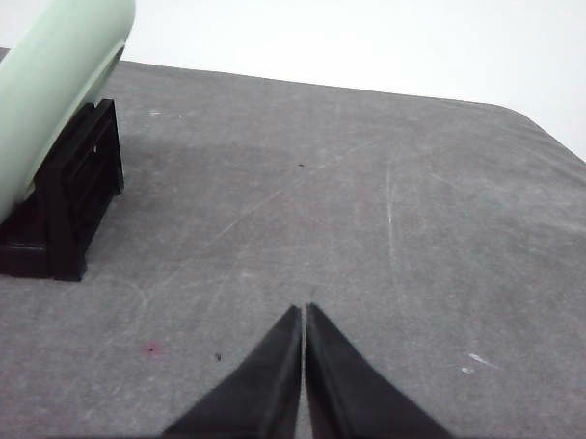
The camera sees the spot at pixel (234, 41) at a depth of 25.9 inches.
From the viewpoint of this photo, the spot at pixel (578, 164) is 22.2 inches away.
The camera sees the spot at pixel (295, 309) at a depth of 4.8 inches.
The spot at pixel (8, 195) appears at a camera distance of 8.9 inches.
